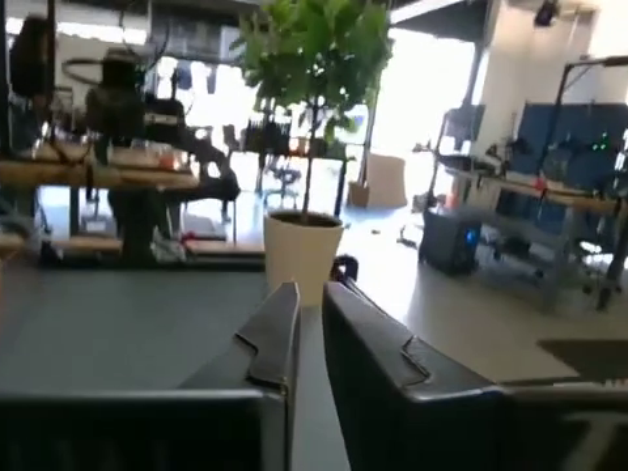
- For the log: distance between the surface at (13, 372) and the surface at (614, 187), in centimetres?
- Straight line: 403.5 cm.
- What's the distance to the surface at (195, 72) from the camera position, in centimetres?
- 435.4 cm from the camera.
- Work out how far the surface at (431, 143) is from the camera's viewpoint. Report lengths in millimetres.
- It's 4942 mm away.
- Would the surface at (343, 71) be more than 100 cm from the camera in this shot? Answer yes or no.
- no
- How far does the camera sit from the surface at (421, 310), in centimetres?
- Around 282.1 cm.
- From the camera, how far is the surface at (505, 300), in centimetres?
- 319.5 cm.
